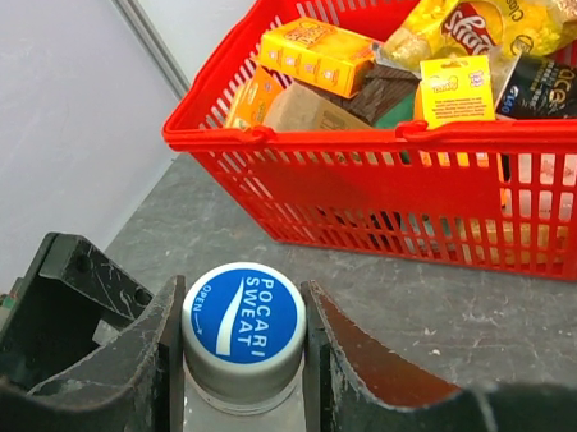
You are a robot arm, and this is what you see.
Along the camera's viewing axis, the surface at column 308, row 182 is 540 mm out.
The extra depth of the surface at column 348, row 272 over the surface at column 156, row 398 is 555 mm.
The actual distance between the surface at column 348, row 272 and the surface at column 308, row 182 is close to 156 mm.
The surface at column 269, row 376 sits 112 mm from the camera.
